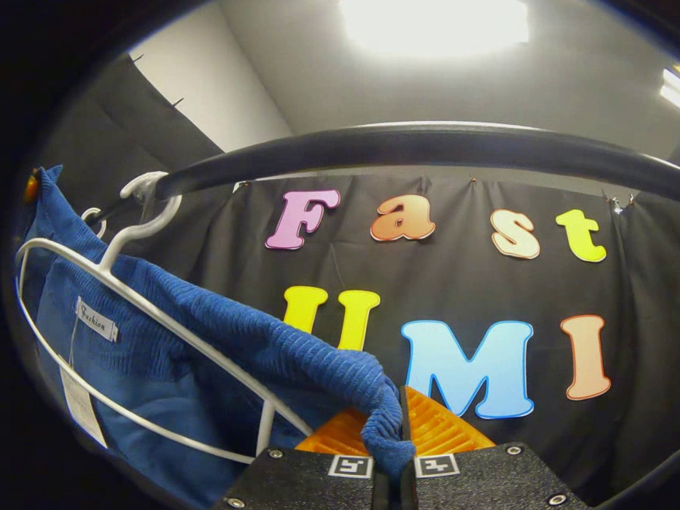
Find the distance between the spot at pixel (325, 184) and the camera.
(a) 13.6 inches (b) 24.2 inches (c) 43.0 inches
(c)
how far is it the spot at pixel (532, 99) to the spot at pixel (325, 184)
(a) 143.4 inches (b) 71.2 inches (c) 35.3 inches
(b)
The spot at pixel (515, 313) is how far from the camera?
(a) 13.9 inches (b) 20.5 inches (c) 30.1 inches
(b)
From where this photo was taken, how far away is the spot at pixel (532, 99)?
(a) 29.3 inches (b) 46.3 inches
(b)
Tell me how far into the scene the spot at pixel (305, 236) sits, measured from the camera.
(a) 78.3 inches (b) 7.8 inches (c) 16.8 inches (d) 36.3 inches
(d)
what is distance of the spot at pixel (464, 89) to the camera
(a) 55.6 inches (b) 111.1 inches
(a)
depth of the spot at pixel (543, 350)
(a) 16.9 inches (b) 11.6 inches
(a)
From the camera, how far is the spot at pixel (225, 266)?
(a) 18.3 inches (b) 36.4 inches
(b)
